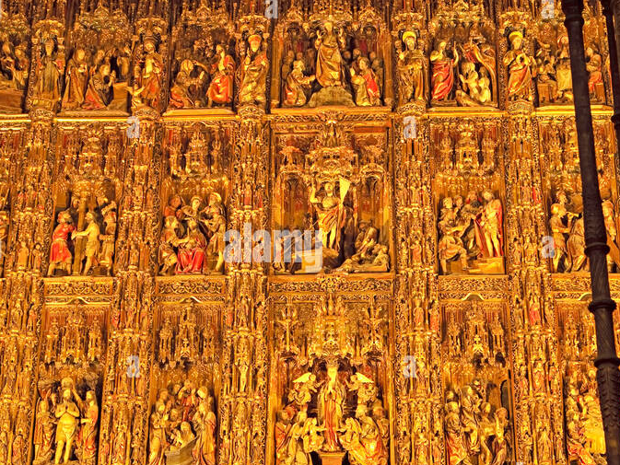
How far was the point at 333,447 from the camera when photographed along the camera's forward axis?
1306 centimetres

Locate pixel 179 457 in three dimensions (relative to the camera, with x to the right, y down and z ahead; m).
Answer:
(-1.32, 2.28, 13.02)

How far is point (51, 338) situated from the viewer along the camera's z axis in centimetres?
1365

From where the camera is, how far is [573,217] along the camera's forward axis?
14219 millimetres

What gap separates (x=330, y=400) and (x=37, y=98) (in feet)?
16.2

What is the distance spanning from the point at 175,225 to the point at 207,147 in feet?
3.37

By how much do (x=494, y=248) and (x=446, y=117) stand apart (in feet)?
5.61

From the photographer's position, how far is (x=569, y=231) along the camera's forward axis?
14125mm

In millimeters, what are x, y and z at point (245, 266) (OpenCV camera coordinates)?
(-692, 366, 13890)

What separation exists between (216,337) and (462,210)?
304 cm

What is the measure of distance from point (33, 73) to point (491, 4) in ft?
17.8

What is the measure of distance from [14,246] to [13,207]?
1.84ft

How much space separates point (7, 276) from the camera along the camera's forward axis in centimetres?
1382

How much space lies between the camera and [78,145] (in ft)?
48.4

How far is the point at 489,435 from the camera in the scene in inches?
512

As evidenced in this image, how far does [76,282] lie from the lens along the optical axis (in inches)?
547

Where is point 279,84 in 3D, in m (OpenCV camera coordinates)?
(-0.36, -1.72, 15.20)

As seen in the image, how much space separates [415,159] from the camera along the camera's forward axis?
14458 mm
